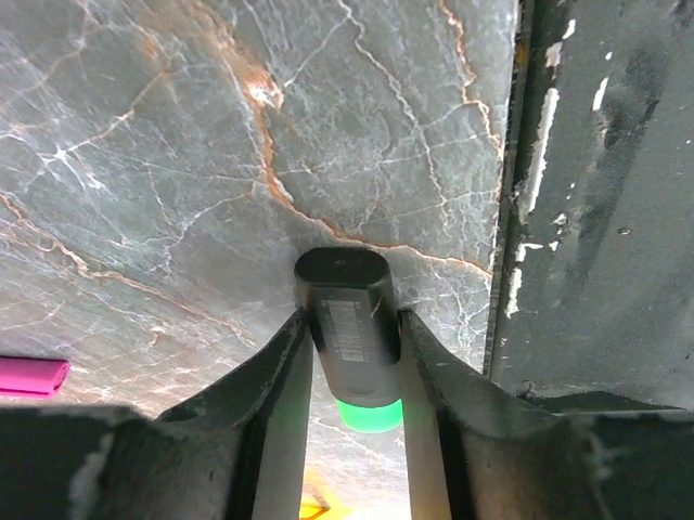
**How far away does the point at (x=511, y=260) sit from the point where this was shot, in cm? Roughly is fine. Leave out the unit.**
12

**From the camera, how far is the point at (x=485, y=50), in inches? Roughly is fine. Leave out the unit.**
3

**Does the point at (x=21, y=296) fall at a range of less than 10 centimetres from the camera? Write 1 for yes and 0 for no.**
0

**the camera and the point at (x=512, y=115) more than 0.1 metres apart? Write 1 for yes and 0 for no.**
0

